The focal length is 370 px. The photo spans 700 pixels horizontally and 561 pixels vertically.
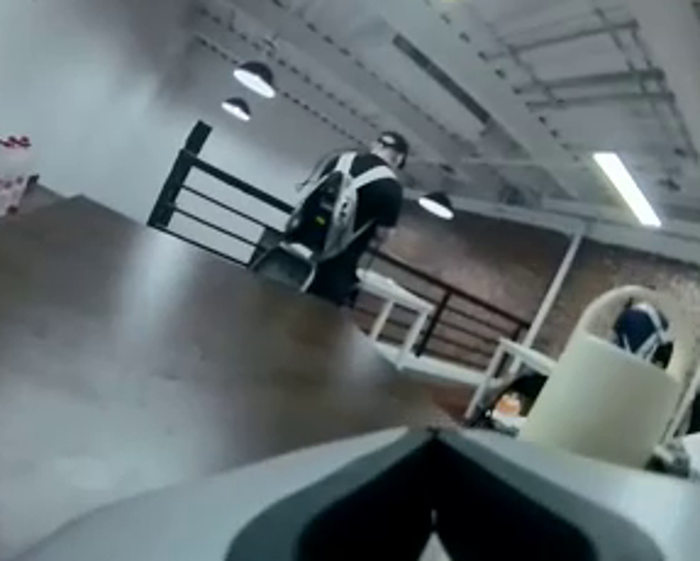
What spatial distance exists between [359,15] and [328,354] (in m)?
3.39

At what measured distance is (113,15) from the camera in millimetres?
2399

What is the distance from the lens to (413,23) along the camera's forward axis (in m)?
2.36

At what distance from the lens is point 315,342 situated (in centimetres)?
73.7

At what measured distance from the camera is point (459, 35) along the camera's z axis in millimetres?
2475

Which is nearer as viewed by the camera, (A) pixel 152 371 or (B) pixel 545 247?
(A) pixel 152 371

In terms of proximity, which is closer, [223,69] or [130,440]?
[130,440]

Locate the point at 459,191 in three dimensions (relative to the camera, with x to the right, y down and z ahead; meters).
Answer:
(1.532, -1.265, 4.910)

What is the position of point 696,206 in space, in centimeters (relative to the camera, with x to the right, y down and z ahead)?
(325.7, -66.7, 248.9)

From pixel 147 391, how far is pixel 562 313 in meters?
4.32

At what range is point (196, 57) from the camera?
456.6 cm

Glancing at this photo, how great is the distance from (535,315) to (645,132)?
2407 mm

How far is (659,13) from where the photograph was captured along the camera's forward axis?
1028 millimetres

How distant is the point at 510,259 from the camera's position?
4.49 meters

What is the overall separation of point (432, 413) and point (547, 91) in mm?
3014

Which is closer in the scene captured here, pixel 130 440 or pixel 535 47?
pixel 130 440

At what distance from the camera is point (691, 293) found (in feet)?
8.49

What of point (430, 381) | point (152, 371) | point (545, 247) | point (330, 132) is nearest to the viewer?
point (152, 371)

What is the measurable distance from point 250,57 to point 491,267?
4.46 metres

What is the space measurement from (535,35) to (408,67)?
3.866 feet

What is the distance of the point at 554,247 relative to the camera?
4.03 m

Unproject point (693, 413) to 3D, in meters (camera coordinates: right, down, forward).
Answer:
(2.133, 0.923, 1.662)

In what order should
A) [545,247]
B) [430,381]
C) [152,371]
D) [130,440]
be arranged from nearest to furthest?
[130,440] < [152,371] < [430,381] < [545,247]
